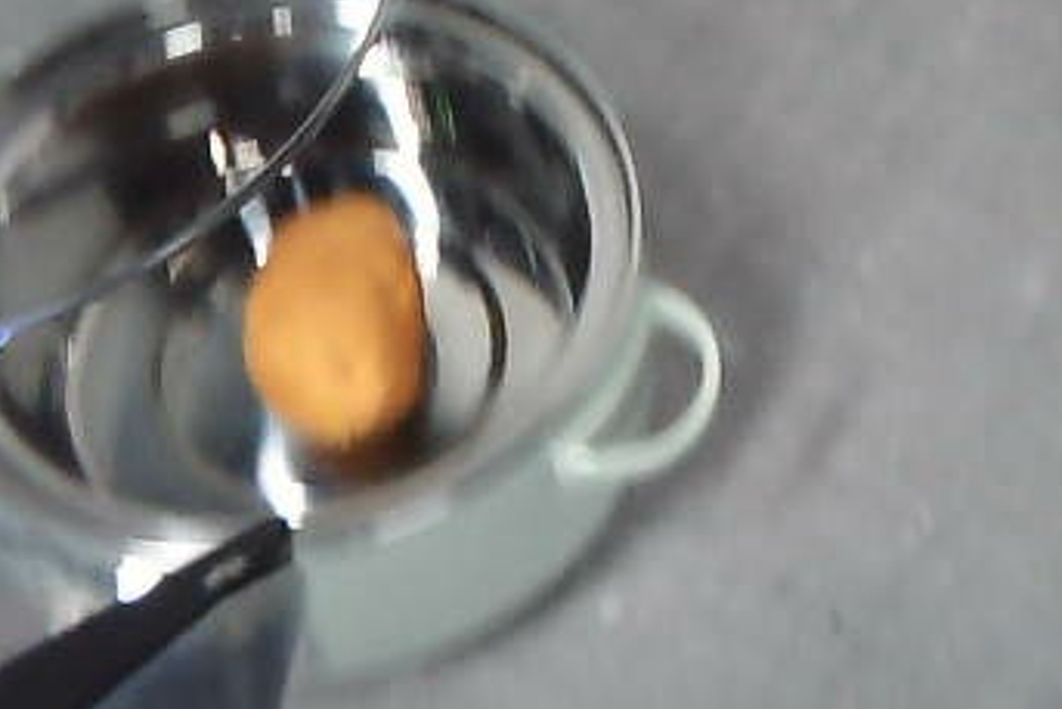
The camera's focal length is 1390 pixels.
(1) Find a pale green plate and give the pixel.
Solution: can't see any pale green plate
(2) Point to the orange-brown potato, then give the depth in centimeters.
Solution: (332, 320), 47.5 centimetres
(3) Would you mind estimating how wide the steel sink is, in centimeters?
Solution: not found
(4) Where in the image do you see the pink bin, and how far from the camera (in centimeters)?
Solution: not in the image
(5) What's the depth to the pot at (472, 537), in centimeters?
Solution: 43.7 centimetres
